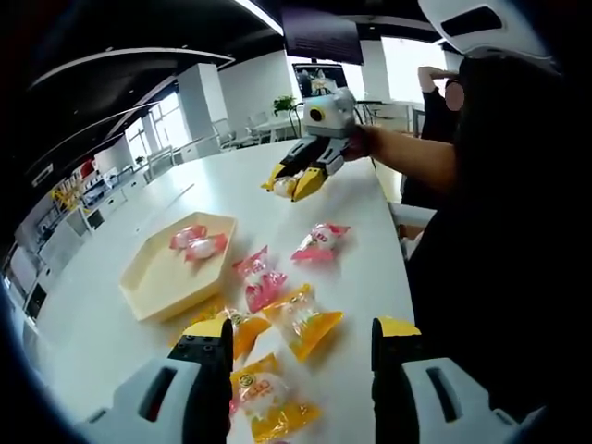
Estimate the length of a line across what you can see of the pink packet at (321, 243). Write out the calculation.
Actual size ≈ 3.7 cm
Opposite edges: (309, 234), (334, 253)
Size in the image = √((334 − 309)² + (253 − 234)²) = 31 px
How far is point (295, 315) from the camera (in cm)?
14.8
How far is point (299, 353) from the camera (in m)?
0.12
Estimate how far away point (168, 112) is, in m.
3.65
